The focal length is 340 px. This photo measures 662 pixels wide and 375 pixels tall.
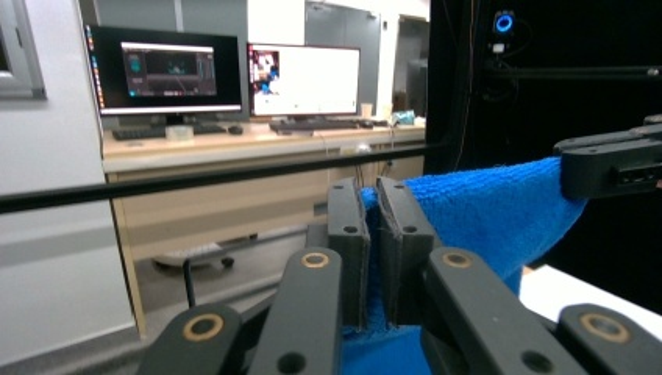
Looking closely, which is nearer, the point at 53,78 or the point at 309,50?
the point at 53,78

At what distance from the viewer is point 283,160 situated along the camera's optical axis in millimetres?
1430

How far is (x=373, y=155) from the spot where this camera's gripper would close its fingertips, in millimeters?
1223

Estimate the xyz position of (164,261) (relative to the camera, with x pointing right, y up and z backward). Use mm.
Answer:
(-840, -372, -1699)

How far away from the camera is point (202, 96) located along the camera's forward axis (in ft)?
5.148

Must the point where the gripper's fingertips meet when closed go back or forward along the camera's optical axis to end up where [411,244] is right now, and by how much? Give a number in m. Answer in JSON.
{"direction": "back", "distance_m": 0.039}

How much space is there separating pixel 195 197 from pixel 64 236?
42.1 cm

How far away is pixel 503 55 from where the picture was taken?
141.8 cm

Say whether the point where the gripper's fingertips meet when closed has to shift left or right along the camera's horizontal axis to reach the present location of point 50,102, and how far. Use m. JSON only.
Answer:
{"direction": "left", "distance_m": 0.817}

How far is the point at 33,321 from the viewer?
42.68 inches

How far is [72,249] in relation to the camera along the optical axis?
1.096m

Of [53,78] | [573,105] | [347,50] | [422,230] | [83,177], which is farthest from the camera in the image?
[347,50]

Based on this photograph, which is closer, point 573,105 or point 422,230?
point 422,230

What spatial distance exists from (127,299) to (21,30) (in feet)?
2.933

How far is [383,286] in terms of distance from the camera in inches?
3.36

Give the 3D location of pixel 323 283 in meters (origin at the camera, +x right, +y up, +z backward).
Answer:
(-0.001, -0.017, -0.061)

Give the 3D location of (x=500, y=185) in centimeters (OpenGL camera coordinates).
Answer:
(7.4, 0.1, -14.9)

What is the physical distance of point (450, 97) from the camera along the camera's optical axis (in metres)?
1.482

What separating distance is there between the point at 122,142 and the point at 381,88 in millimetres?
4660

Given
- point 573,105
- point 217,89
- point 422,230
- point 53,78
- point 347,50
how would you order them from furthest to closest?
point 347,50 > point 217,89 > point 573,105 > point 53,78 > point 422,230

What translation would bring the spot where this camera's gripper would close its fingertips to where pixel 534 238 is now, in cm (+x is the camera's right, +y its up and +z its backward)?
(8.8, -1.7, -4.8)

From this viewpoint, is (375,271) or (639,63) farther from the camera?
(639,63)

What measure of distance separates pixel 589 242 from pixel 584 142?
1456 millimetres

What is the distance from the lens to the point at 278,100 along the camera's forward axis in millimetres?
1720

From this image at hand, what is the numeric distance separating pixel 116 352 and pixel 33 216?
0.568 m

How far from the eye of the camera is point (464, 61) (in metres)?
1.405

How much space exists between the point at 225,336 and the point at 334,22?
5.122 metres
